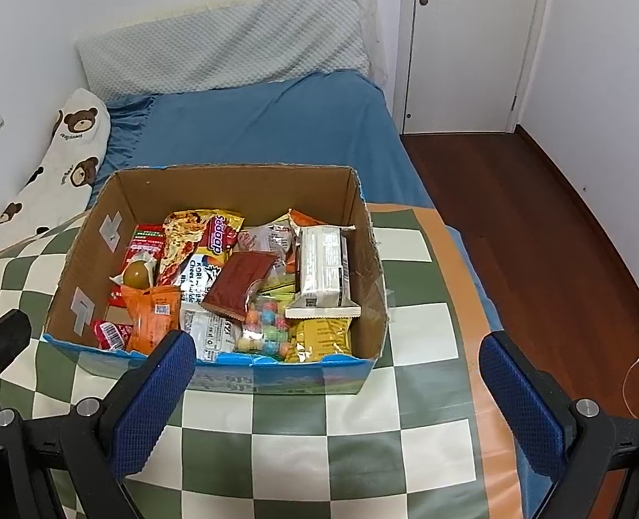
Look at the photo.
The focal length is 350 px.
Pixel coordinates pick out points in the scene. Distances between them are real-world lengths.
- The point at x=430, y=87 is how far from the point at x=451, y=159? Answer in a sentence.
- They're about 0.54m apart.
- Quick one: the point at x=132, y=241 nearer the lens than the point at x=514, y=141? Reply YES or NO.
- YES
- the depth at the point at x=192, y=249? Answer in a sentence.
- The camera is 0.52m from the point at x=192, y=249.
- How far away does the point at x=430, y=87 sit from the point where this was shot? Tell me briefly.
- 2.12m, roughly.
